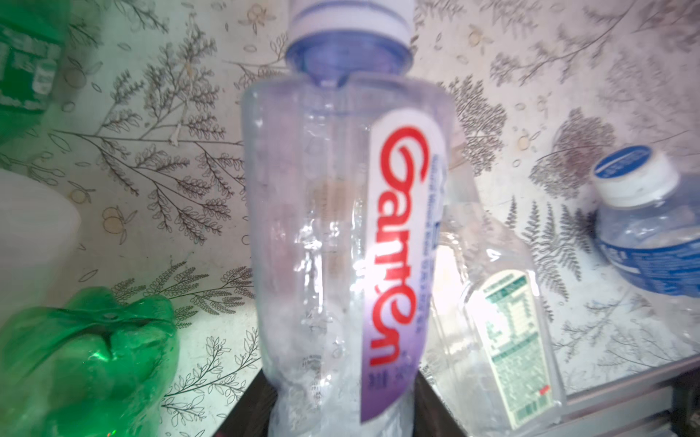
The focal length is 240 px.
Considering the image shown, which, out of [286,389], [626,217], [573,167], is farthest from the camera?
[573,167]

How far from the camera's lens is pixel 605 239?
0.169 meters

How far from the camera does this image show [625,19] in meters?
0.172

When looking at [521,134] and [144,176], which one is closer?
[144,176]

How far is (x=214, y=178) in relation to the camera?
13.9 cm

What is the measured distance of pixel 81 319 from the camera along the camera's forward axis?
0.335ft

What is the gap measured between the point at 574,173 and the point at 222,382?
0.919 ft

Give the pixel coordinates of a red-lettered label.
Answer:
[396,248]

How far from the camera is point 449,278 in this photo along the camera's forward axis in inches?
4.46

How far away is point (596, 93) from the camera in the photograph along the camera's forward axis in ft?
0.575

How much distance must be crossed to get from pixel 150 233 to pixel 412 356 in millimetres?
147

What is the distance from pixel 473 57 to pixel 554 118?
73mm

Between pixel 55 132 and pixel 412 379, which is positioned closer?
pixel 412 379

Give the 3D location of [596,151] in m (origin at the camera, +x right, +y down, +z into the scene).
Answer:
(0.190, -0.054, 0.181)

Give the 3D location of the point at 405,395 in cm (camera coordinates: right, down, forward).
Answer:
(1.9, 4.4, 6.9)

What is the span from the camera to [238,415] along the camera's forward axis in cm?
6.6

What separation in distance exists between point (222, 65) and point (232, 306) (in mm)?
128

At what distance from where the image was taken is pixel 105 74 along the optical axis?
0.408 ft
